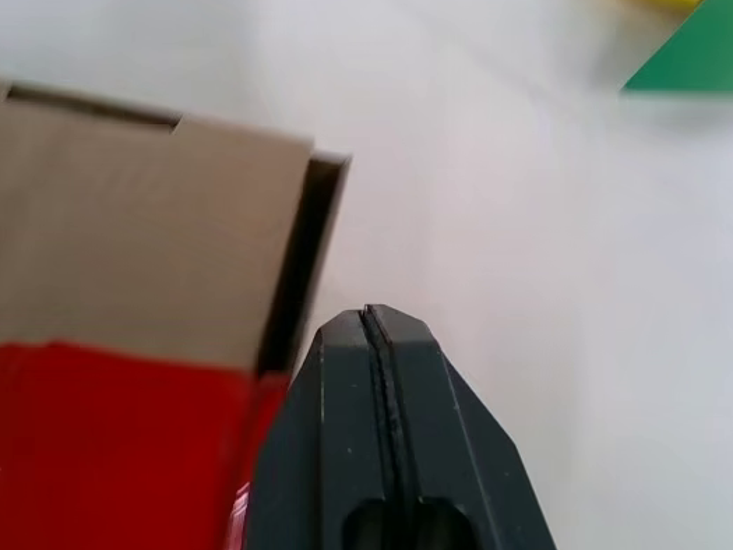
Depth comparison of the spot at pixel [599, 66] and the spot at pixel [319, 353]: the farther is the spot at pixel [599, 66].
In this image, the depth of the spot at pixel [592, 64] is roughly 233 mm.
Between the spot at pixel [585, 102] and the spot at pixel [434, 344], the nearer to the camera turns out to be the spot at pixel [434, 344].
